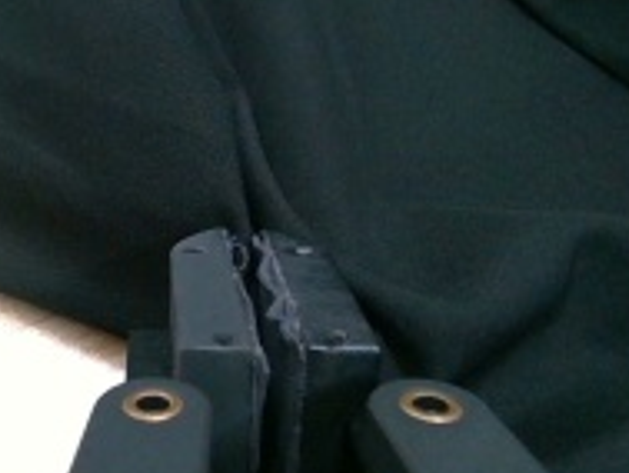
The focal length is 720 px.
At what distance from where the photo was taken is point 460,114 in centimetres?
20.5

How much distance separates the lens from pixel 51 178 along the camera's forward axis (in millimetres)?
138

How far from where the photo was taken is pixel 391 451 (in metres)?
0.069

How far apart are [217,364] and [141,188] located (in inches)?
2.78

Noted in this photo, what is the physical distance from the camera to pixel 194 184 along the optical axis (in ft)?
0.465

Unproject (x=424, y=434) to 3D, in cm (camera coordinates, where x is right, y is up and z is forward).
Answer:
(1.0, -1.9, 7.0)

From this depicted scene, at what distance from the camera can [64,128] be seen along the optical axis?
149 mm

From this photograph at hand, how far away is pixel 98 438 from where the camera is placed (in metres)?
0.064

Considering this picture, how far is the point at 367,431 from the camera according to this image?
0.075 metres

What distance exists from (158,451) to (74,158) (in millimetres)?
95

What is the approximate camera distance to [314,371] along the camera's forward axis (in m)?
0.080

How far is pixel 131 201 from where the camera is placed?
137mm

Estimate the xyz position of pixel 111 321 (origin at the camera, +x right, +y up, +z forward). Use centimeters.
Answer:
(-3.5, -1.4, 12.0)

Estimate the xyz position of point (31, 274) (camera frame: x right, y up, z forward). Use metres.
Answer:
(-0.051, -0.007, 0.123)

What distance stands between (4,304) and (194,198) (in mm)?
42
